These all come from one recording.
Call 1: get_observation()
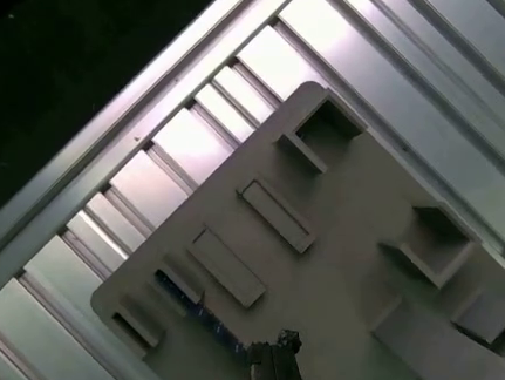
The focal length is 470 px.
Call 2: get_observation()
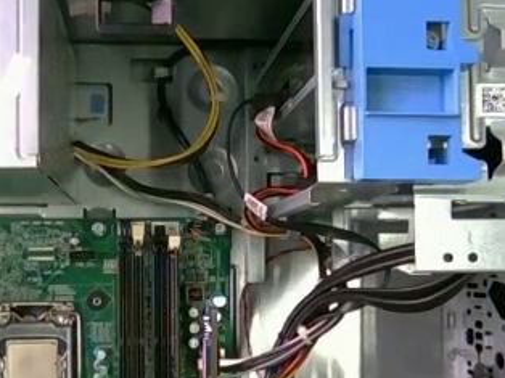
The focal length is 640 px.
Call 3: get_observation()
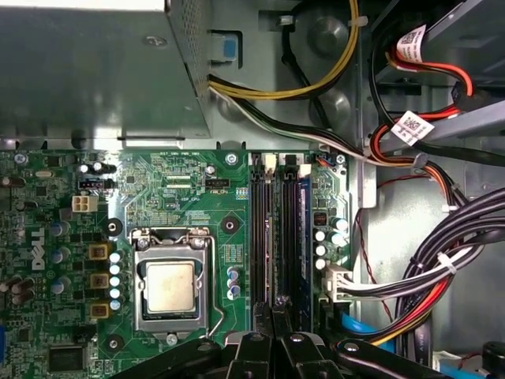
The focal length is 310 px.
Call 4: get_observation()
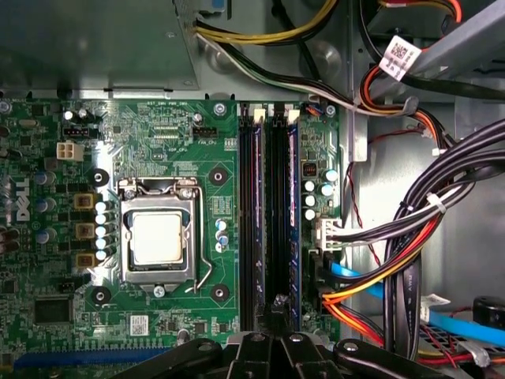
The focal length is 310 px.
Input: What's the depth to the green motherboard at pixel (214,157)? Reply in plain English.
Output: It's roughly 20.2 centimetres from the lens.
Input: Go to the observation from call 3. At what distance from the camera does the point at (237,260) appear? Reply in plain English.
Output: Its depth is about 20.5 centimetres.
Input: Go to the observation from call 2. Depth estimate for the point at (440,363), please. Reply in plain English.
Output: It's about 41.9 centimetres away.
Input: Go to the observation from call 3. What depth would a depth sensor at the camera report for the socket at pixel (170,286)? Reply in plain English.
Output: About 19.6 centimetres from the camera.
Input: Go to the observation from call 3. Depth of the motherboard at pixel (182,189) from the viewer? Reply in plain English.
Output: Its depth is about 20.3 centimetres.
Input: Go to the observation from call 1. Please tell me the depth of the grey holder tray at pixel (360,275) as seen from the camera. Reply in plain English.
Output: Roughly 30.2 centimetres from the viewpoint.
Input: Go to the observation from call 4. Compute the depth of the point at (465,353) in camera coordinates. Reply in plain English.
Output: The point at (465,353) sits about 15.7 centimetres away.
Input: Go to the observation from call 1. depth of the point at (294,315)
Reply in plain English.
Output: I'd estimate 30.1 centimetres.
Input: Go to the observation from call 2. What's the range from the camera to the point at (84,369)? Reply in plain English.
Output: It's about 35.9 centimetres away.
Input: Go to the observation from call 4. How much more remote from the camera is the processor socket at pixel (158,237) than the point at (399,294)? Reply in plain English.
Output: The gap is 3.4 centimetres.
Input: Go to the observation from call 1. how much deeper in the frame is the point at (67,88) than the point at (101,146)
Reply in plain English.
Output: Around 75.0 centimetres, I think.
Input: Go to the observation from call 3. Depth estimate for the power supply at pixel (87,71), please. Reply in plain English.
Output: I'd estimate 9.4 centimetres.
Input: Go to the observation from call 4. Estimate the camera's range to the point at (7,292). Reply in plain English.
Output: The camera is 19.1 centimetres from the point at (7,292).
